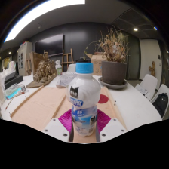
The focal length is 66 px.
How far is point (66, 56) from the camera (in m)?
2.325
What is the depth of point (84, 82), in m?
0.091
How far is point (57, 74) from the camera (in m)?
0.853
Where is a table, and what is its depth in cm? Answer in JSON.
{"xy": [34, 106], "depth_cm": 27.3}
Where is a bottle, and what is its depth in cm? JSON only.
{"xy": [84, 96], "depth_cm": 8.7}
